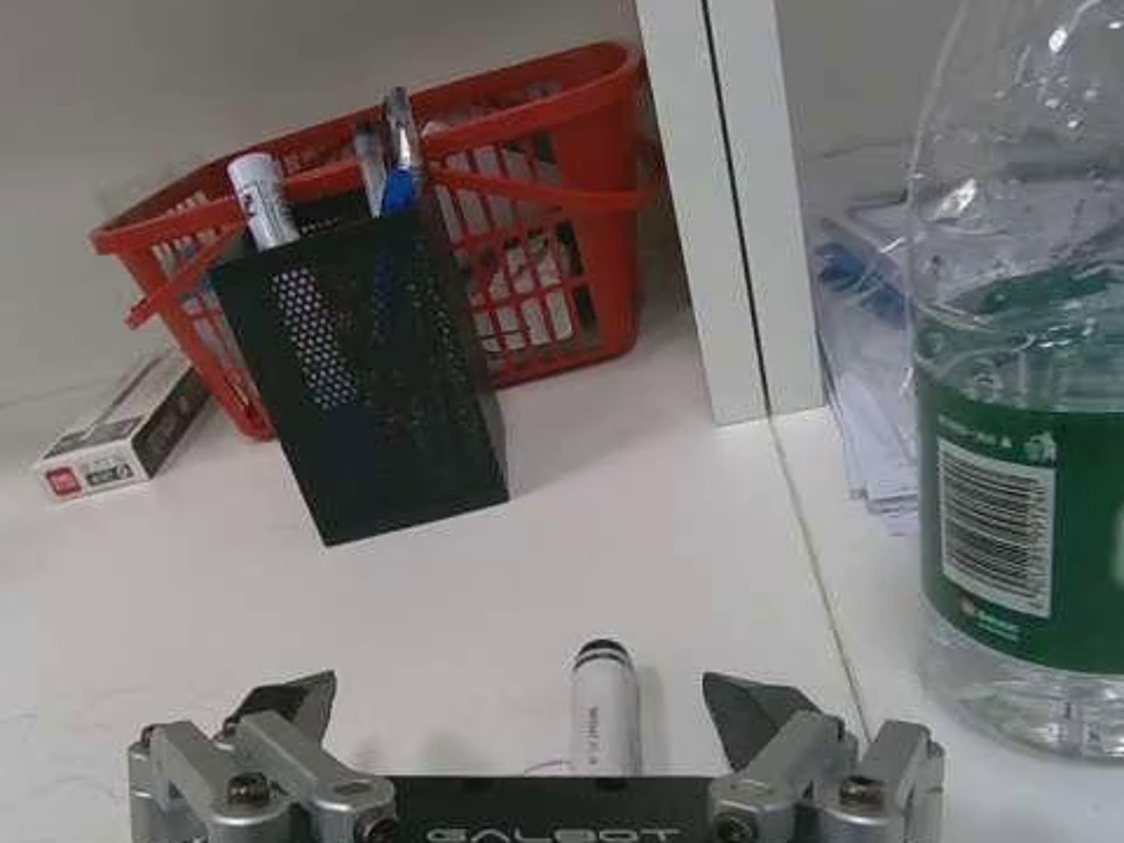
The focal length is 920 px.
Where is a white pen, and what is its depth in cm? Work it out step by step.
Location: (598, 703)
Opposite edges: (572, 708), (640, 708)
Apparent span = 640 − 572 = 68 px
Actual span ≈ 1.6 cm
Depth = focal length × actual span ÷ apparent span = 920 × 1.6 ÷ 68 = 21.6 cm
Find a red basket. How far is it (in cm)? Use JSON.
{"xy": [511, 200], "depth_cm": 36.1}
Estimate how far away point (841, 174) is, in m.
0.489
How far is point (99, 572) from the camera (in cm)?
38.3
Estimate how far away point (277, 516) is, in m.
0.379
